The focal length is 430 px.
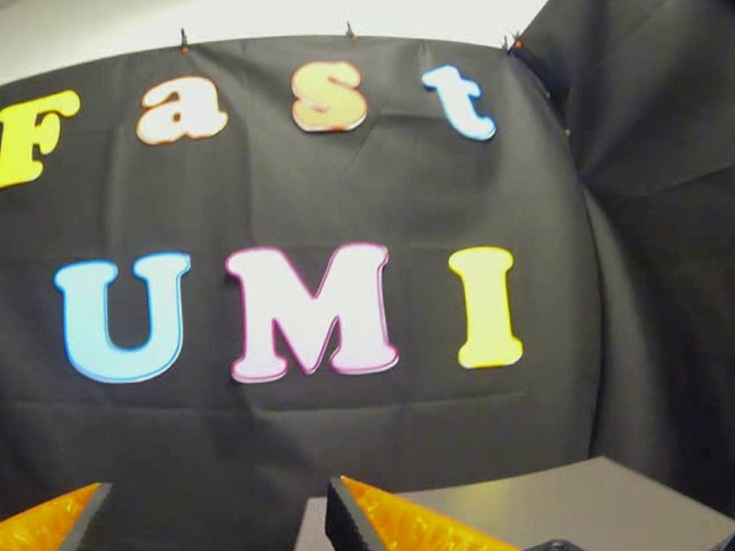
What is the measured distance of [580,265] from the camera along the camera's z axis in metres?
1.002

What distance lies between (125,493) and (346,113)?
3.749 feet

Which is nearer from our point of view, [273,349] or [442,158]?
[273,349]

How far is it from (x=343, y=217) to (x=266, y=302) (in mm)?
271

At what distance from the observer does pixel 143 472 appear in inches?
28.82

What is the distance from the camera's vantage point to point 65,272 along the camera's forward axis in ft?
2.648

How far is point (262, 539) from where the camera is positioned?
73.5cm

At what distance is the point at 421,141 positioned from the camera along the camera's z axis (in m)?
1.032

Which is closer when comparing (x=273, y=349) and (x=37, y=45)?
(x=273, y=349)

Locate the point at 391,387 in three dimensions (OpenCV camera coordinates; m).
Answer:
(0.058, 0.260, 0.876)

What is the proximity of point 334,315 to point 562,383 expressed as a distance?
0.572 meters

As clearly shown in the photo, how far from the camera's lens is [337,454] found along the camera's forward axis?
81.8cm

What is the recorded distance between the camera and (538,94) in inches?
44.39

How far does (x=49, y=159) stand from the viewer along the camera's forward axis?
0.868 m

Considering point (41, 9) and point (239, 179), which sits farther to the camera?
point (41, 9)

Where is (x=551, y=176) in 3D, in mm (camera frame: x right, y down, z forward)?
(509, -295, 1058)

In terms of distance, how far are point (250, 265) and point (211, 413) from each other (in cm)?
36.7
